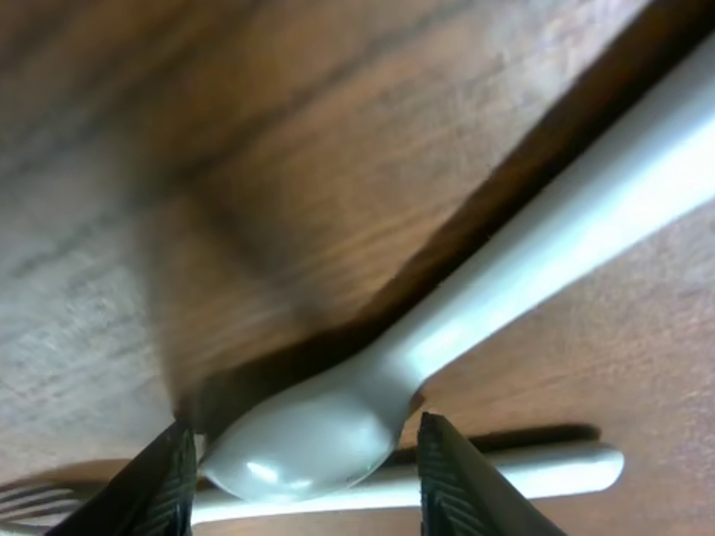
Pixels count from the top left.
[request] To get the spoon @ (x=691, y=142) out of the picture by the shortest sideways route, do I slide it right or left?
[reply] Right
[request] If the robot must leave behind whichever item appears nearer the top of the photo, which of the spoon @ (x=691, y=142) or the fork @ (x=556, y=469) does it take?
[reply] The fork
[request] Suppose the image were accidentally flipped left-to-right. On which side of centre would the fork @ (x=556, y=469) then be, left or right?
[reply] Left
